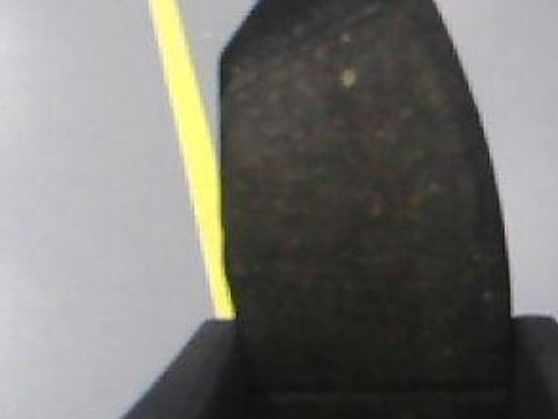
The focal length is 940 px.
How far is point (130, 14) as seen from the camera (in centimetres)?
210.2

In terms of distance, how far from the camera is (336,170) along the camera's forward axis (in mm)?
119

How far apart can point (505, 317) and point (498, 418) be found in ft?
0.043

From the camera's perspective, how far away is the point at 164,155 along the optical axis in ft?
5.704

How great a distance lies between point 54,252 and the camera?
1.557m

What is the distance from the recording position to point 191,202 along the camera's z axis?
164.0 cm

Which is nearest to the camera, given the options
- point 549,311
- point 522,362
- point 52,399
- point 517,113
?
point 522,362

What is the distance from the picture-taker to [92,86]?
6.232 feet

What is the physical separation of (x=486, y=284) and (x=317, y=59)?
0.120 ft

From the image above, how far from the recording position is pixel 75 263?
1.538 meters

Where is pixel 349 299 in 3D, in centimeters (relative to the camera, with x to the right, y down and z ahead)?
(0.9, 1.1, 11.6)

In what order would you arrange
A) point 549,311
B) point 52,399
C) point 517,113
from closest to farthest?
point 52,399
point 549,311
point 517,113

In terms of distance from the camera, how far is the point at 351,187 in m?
0.118

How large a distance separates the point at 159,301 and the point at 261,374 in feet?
4.520

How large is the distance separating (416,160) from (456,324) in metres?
0.021

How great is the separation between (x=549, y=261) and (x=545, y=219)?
0.105 meters

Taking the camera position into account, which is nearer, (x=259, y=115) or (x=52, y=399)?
(x=259, y=115)

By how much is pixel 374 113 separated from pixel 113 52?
1.929 m

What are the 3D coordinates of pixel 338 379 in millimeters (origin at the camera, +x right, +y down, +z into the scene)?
(7, 21, 118)

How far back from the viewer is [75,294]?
4.899 feet

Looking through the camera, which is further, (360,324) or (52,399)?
(52,399)

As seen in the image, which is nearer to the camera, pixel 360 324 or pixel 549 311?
pixel 360 324

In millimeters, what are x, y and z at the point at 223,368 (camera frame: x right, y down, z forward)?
(-6, 18, 112)
